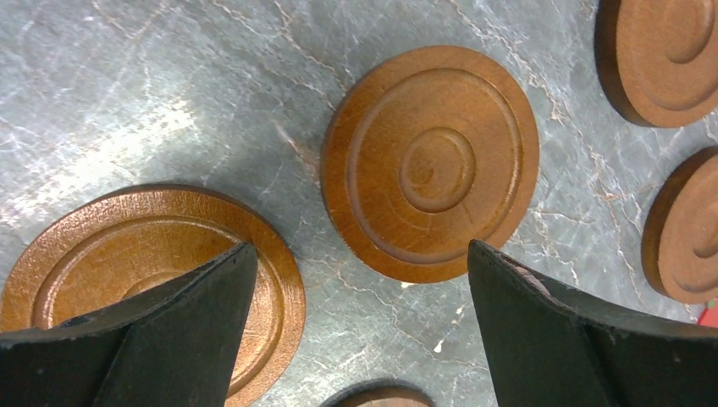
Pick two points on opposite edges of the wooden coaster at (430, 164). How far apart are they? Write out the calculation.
True size ~ 10.8 cm
Edge pixels: (338, 230), (522, 93)
Size in pixels = sqrt((522 - 338)**2 + (230 - 93)**2) = 229 px
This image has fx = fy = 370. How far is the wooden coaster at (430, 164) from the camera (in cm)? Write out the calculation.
Distance from the camera = focal length * true size / size in pixels = 370 * 10.8 / 229 = 17.4 cm
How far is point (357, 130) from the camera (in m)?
0.156
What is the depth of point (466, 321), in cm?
20.9
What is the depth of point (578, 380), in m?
0.072
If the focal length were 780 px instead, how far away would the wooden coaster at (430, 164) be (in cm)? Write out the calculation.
Distance from the camera = focal length * true size / size in pixels = 780 * 10.8 / 229 = 36.8 cm
